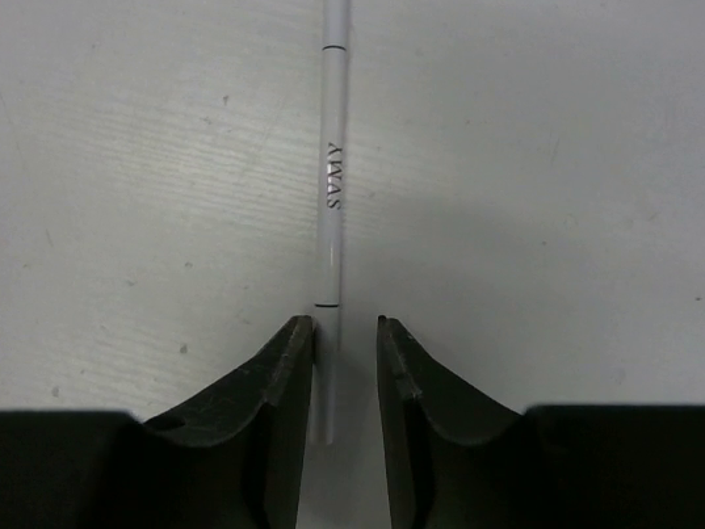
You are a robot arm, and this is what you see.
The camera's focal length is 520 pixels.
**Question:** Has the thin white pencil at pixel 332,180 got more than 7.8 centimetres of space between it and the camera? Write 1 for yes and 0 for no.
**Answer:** 1

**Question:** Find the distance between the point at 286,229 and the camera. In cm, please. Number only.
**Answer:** 15.0

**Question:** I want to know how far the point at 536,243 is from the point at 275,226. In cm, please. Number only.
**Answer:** 7.7

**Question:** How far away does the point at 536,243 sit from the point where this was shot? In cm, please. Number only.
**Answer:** 15.4

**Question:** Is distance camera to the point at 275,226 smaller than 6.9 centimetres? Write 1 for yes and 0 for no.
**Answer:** 0

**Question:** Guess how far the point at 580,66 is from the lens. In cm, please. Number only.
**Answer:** 15.3

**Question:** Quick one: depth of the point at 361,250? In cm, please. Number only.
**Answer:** 15.1

